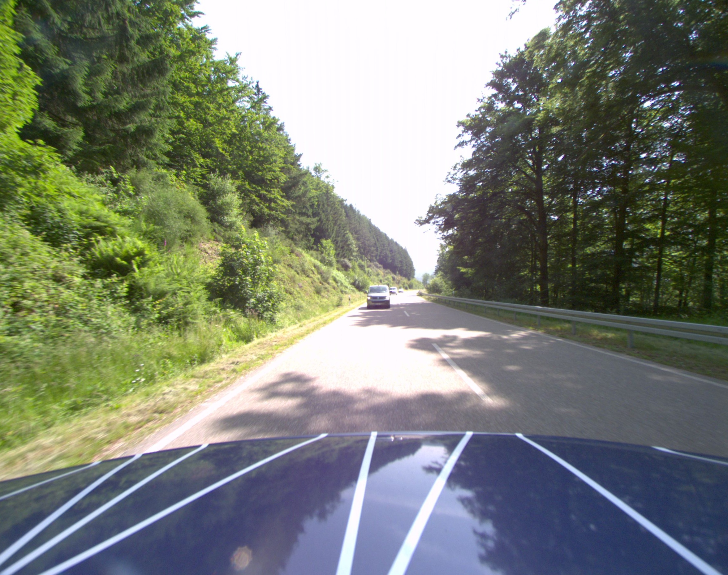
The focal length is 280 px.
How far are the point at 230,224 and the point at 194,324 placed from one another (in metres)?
16.9

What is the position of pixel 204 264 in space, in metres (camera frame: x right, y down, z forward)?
(-8.47, -1.20, 15.52)

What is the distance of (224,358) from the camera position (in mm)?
7812

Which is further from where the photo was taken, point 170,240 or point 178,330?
point 170,240

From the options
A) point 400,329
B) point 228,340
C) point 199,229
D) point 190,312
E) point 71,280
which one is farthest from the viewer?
point 199,229

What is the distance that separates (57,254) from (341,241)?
60.1 meters

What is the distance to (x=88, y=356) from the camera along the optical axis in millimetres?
5367

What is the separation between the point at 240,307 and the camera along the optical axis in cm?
1122

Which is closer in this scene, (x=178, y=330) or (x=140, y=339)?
(x=140, y=339)

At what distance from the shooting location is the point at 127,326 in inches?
271

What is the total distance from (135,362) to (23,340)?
1.62 meters

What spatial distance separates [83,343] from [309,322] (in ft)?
33.6

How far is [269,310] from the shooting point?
12.4 m

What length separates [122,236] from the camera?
907cm

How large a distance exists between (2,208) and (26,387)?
504cm

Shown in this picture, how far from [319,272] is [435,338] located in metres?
34.2

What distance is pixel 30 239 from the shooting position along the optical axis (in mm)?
7174

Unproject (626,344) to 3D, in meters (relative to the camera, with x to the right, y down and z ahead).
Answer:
(6.81, 1.47, 6.95)

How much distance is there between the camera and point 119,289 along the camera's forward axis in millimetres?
7862

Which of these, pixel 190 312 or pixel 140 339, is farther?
pixel 190 312

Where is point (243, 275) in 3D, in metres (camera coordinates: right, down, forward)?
(-4.60, -0.44, 11.11)

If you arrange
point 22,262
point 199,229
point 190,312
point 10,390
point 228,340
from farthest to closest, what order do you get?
point 199,229
point 228,340
point 190,312
point 22,262
point 10,390

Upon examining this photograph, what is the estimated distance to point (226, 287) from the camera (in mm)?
11246
